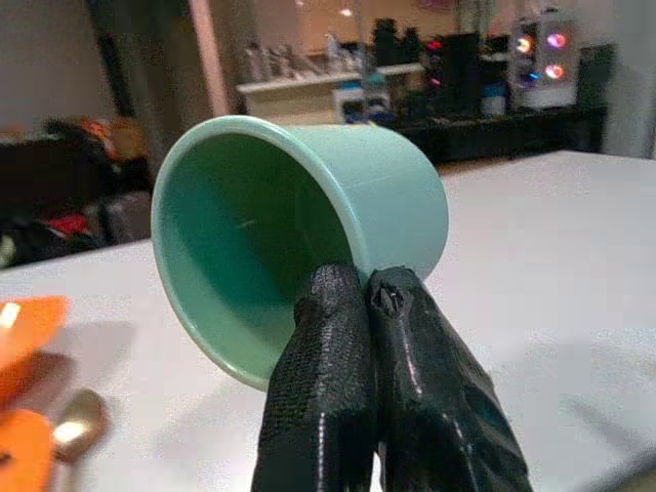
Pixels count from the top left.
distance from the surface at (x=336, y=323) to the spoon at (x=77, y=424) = 32cm
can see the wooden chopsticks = no
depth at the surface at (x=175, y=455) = 28cm
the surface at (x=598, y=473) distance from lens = 24cm
